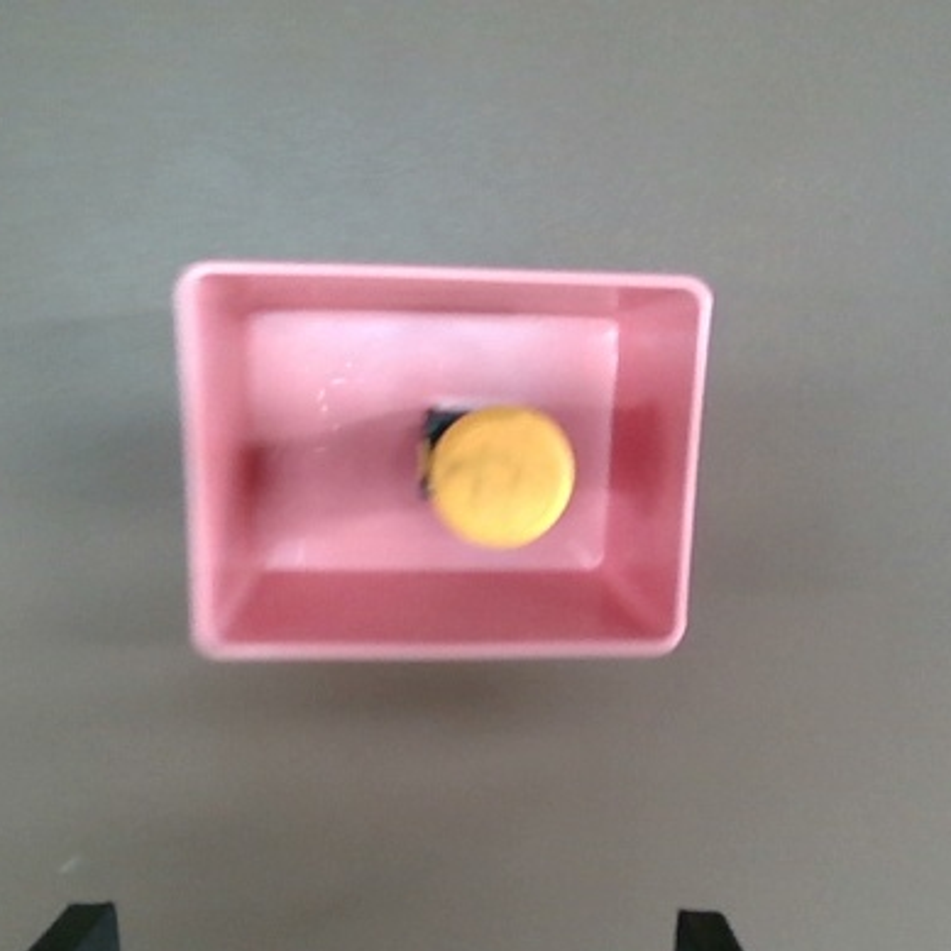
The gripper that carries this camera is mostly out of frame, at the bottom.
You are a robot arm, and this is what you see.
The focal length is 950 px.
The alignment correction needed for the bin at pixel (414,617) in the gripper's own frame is 0.5 cm to the left and 3.5 cm up.
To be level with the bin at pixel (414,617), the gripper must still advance 14.5 cm.
